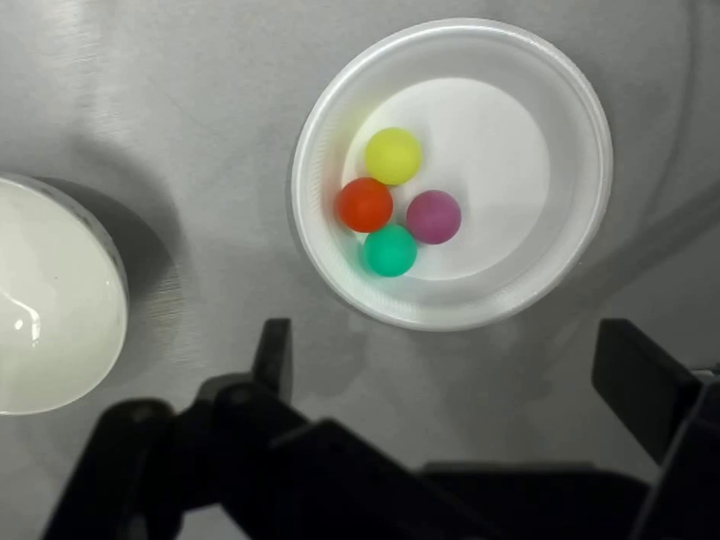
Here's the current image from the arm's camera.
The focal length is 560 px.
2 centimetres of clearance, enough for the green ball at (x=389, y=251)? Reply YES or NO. NO
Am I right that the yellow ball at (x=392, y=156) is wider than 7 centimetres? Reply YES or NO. NO
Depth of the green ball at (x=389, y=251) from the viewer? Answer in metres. 0.393 metres
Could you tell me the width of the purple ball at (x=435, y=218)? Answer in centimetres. 3.8 centimetres
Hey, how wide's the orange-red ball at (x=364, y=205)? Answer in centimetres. 3.8 centimetres
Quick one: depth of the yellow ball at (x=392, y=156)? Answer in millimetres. 383 millimetres
